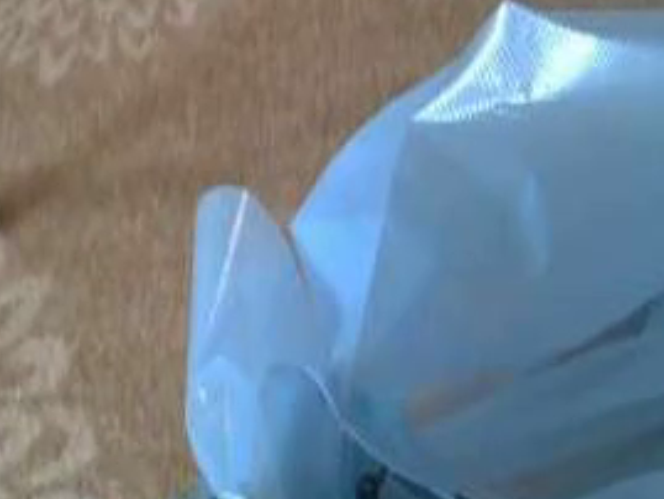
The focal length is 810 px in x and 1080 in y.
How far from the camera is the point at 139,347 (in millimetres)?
512

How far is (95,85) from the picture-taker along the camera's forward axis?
2.047ft

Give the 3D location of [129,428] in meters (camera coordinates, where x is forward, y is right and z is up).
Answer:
(0.487, -0.123, -0.081)

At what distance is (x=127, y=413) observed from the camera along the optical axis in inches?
19.37

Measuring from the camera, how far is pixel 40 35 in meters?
0.657

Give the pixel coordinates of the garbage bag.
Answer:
[647, 233]

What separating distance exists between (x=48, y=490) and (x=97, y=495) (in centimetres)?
3.2

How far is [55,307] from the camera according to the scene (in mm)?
533

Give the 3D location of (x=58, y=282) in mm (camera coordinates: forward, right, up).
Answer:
(541, -188, -17)

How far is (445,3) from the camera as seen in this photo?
0.621 metres

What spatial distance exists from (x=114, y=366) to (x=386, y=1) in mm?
298

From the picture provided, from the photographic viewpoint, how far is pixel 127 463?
0.477 m

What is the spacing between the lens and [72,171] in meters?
0.585
